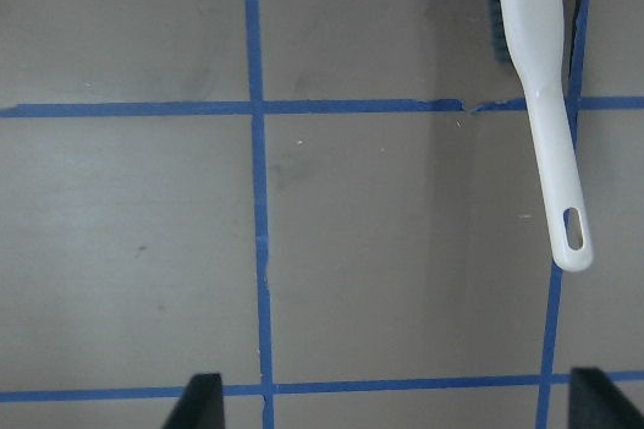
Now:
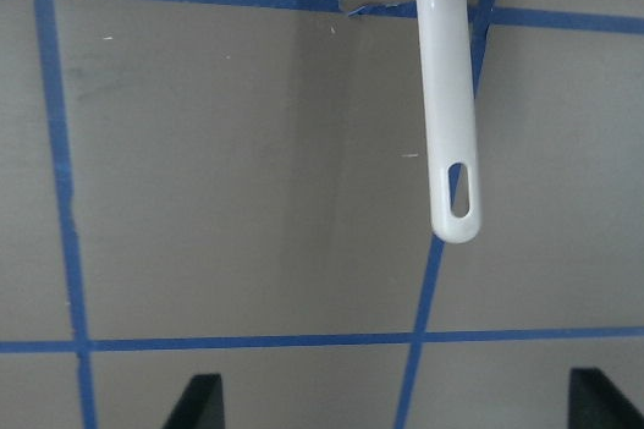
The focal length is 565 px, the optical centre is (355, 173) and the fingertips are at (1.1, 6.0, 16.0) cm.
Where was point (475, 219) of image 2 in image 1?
[589, 251]
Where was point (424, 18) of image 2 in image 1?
[532, 105]
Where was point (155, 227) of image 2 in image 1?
[327, 284]
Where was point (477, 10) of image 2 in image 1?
[568, 100]
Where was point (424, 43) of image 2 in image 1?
[534, 122]
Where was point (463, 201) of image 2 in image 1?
[577, 238]
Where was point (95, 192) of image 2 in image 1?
[284, 257]
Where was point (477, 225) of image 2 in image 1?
[590, 256]
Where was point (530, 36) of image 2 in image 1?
[612, 116]
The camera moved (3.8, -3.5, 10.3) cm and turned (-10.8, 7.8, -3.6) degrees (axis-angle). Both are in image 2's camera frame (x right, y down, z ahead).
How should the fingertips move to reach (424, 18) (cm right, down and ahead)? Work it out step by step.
In image 1: (532, 105)
Lens distortion: small
Without the rotation = (532, 105) rotated by (10.8, -7.8, 3.6) degrees = (463, 6)
Shift in x = 463 - 424 = 39 px
Pixels from centre = 463 - 355 = 108 px
Depth = (focal length × move right - pixels from centre × move ahead) / shift = (565 × 3.8 - 108 × 10.3) / 39 = (2147 - 1112.4) / 39 = 1034.6 / 39 = 26.5 cm
Right of the camera = (x - centre x) × depth / focal length = (424 - 355) × 26.5 / 565 = 3.2 cm
Down from the camera = (y - centre y) × depth / focal length = (18 - 173) × 26.5 / 565 = -7.3 cm
From the fingertips = (right, down, depth) - fingertips = (3.2, -7.3, 26.5) - (1.1, 6.0, 16.0) = (2.1, -13.3, 10.5) cm
Would the fingertips close on that exact spot? no
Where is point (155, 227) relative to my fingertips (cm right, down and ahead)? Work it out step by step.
In image 1: (327, 284)
Lens distortion: small
Without the rotation = (327, 284) rotated by (10.8, -7.8, 3.6) degrees = (246, 173)
Shift in x = 246 - 155 = 91 px
Pixels from centre = 246 - 355 = -109 px
Depth = (focal length × move right - pixels from centre × move ahead) / shift = (565 × 3.8 - (-109) × 10.3) / 91 = (2147 - (-1122.7)) / 91 = 3269.7 / 91 = 35.9 cm
Right of the camera = (x - centre x) × depth / focal length = (155 - 355) × 35.9 / 565 = -12.7 cm
Down from the camera = (y - centre y) × depth / focal length = (227 - 173) × 35.9 / 565 = 3.4 cm
From the fingertips = (right, down, depth) - fingertips = (-12.7, 3.4, 35.9) - (1.1, 6.0, 16.0) = (-13.8, -2.6, 19.9) cm
Would the fingertips close on that exact spot? no
